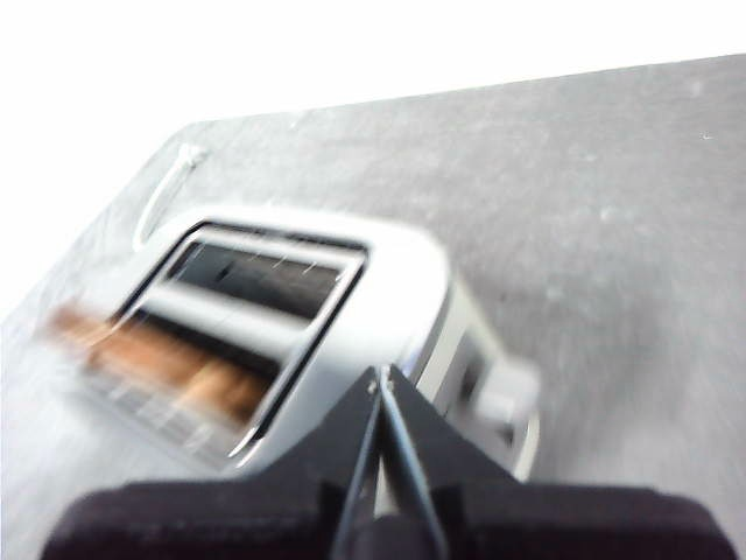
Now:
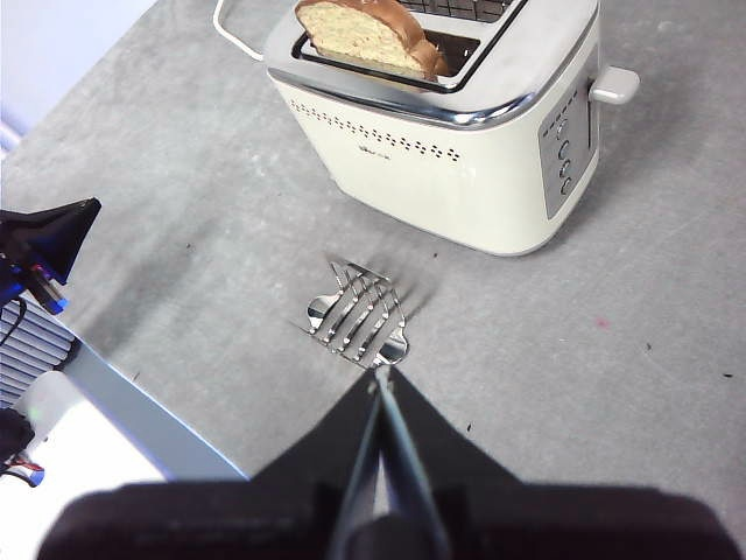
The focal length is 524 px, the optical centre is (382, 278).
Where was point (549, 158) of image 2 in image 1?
hidden
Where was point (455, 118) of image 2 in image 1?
hidden
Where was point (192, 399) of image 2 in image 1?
out of view
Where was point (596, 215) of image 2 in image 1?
hidden
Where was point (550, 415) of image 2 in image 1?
out of view
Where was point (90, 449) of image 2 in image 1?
out of view
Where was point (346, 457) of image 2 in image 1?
on the gripper
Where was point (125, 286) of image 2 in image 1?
out of view
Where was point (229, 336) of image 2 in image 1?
out of view
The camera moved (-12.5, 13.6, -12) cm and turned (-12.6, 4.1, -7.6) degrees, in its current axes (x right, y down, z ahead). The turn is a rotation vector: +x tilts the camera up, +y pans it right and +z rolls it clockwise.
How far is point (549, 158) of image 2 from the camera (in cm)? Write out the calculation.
In image 1: hidden, so can't triangulate
Depth by eye ≈ 37.0 cm
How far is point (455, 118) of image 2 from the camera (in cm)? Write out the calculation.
In image 1: hidden, so can't triangulate
Depth by eye ≈ 32.7 cm
